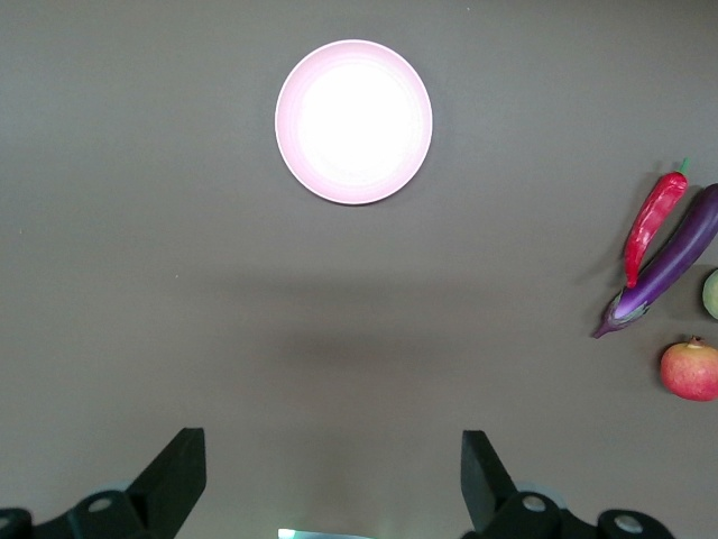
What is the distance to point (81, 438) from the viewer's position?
663mm

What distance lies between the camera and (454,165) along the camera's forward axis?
1.881 feet

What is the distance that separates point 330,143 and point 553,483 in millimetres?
605

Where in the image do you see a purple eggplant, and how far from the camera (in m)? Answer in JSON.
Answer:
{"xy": [664, 265], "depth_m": 0.571}

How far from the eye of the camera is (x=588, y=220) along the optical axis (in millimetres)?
586

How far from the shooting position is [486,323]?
2.020ft

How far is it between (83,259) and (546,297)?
653 mm

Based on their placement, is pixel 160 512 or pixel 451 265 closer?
pixel 160 512

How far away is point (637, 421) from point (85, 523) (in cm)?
74.1

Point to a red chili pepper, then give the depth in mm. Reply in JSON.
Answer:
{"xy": [651, 224], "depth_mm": 566}

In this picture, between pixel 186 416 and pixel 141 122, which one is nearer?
pixel 141 122

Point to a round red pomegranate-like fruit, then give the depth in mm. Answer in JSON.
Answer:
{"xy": [689, 370], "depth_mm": 571}

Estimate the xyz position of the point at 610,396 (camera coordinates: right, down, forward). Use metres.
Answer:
(0.366, 0.180, 0.636)

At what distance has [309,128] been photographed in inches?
21.93

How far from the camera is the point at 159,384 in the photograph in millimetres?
643

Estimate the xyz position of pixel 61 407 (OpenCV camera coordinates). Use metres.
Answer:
(-0.457, 0.201, 0.653)

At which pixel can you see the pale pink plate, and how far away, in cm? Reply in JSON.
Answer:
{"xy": [353, 121], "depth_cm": 55.5}

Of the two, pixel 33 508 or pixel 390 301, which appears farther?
pixel 33 508

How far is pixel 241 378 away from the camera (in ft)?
2.095

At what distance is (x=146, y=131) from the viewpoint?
570mm

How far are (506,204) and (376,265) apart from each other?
19.3 cm
